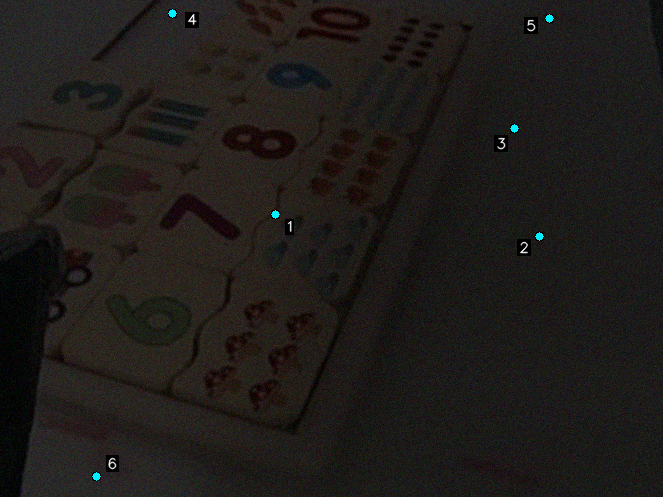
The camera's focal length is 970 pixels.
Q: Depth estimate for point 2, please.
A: Approx. 25.8 cm.
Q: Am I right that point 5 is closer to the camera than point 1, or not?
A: Nope.
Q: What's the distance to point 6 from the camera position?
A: Approx. 19.5 cm.
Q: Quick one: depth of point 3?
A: Approx. 29.4 cm.
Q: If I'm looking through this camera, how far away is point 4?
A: Approx. 33.9 cm.
